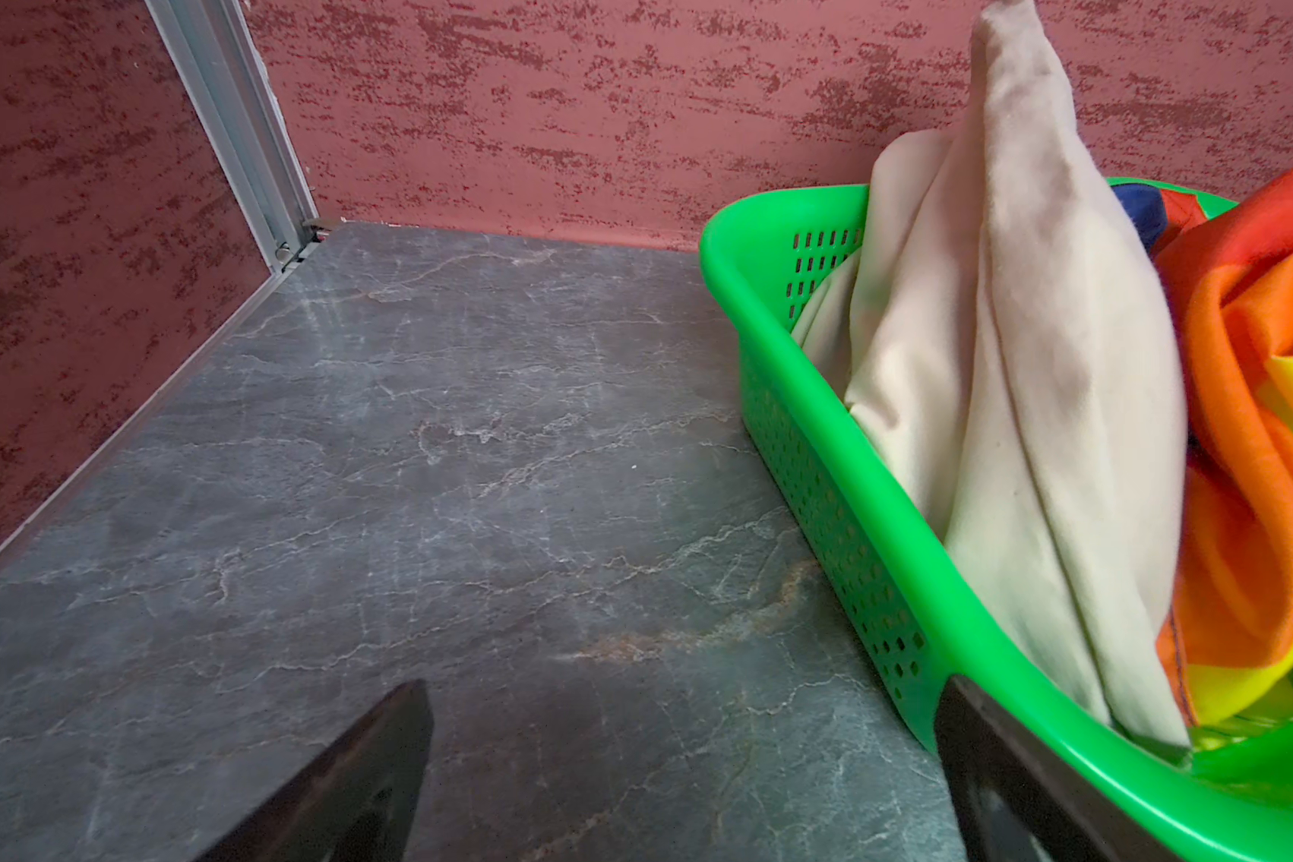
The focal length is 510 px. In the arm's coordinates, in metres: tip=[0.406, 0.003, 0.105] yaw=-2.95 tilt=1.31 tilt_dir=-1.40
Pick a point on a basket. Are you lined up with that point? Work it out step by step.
Basket: at (1221, 821)
Where the gripper would land, going straight down: (647, 834)
Offset right in the image: about 0.113 m
Offset up in the image: about -0.011 m (as if seen from straight overhead; perspective puts the point's pixel above the landing spot)
Image right, in the arm's axes = (cos(yaw), sin(yaw)) = (cos(-2.95), sin(-2.95)) = (-0.982, -0.190)
Image up, in the arm's axes = (-sin(yaw), cos(yaw)) = (0.190, -0.982)
Move = offset right * image right + offset up * image up = 0.113 * (-0.982, -0.190) + (-0.011) * (0.190, -0.982) = (-0.113, -0.011) m
New position = tip + move = (0.406, 0.003) + (-0.113, -0.011) = (0.293, -0.008) m
Distance to move = sqrt((-0.113)^2 + (-0.011)^2) = 0.114 m
Lined up (within 0.02 m)? 0.114 >= 0.02, so no
